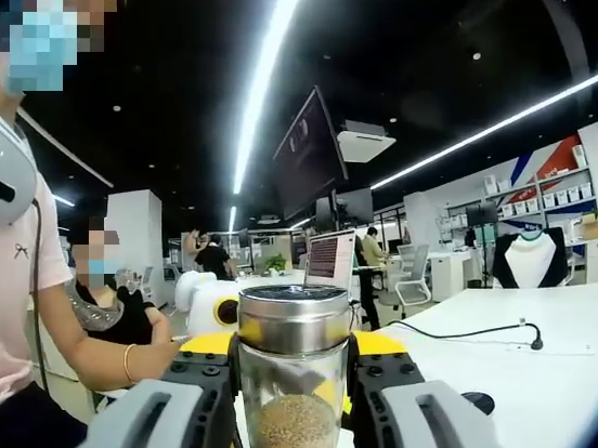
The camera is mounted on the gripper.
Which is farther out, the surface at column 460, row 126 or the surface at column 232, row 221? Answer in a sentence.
Given the surface at column 460, row 126 and the surface at column 232, row 221, the farther one from the lens is the surface at column 232, row 221.
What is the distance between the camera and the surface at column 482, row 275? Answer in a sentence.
The distance between the lens and the surface at column 482, row 275 is 10.0 feet.
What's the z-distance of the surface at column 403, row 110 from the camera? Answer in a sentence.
The photo places the surface at column 403, row 110 at a depth of 8.9 feet.
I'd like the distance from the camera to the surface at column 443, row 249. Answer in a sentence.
In this image, the depth of the surface at column 443, row 249 is roughly 16.1 feet.
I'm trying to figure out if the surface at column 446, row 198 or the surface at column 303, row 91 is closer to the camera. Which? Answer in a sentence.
Comparing the surface at column 446, row 198 with the surface at column 303, row 91, the nearer to the camera is the surface at column 303, row 91.
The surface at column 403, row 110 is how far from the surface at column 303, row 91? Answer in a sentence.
From the surface at column 303, row 91 to the surface at column 403, row 110 it is 4.8 feet.
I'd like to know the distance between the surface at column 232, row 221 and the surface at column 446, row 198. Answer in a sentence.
A string stretched from the surface at column 232, row 221 to the surface at column 446, row 198 would measure 19.2 feet.
